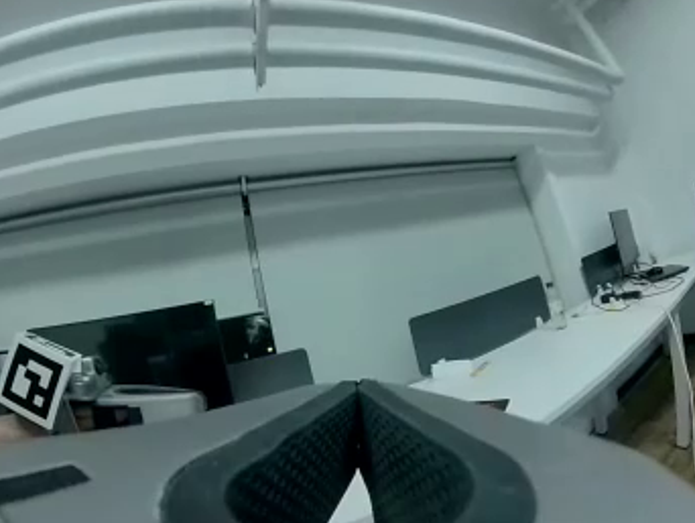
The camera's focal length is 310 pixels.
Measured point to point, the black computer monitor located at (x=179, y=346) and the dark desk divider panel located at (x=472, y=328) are 111.7cm apart.
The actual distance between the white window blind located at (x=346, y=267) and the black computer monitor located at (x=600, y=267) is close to 162.2cm.
